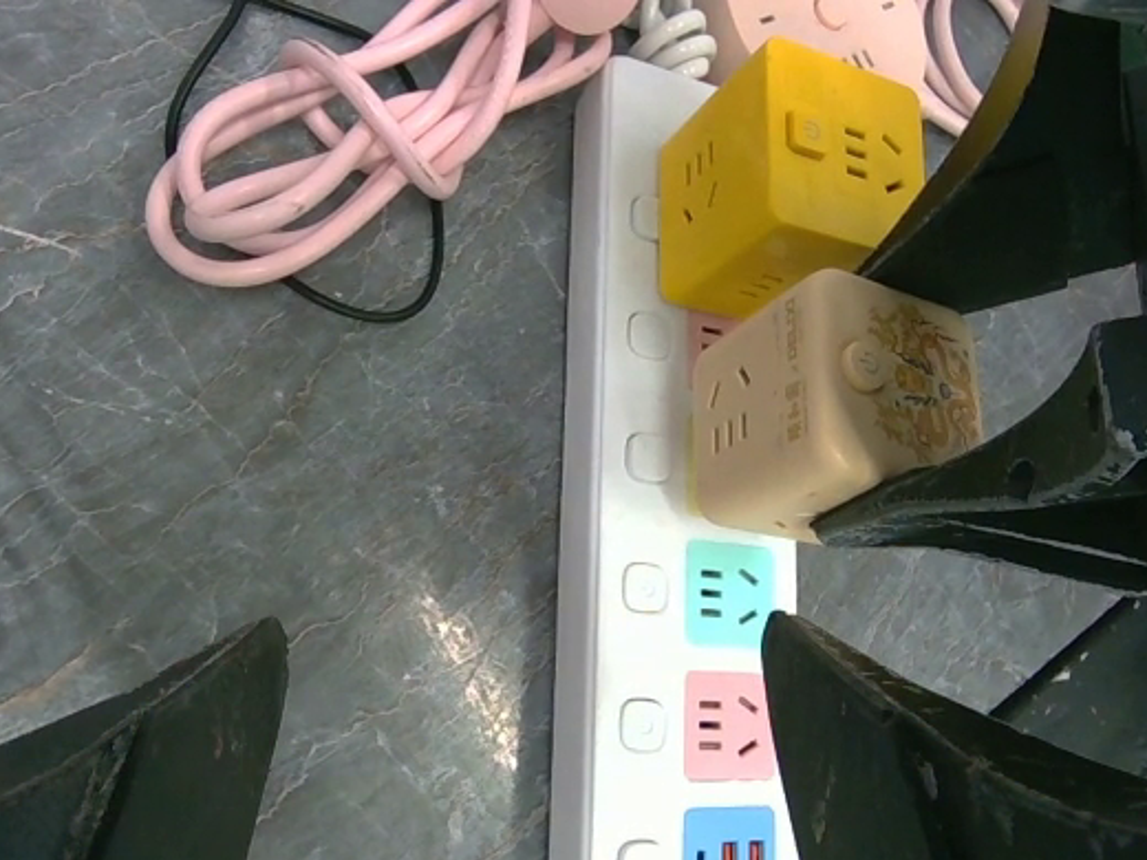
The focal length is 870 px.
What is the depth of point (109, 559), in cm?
24.2
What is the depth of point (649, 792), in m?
0.260
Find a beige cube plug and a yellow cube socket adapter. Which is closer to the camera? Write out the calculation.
Beige cube plug: pixel (841, 391), depth ≈ 20.8 cm
Yellow cube socket adapter: pixel (788, 177), depth ≈ 23.8 cm
Comparison: 20.8 < 23.8
Answer: beige cube plug
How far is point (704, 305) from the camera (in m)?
0.287
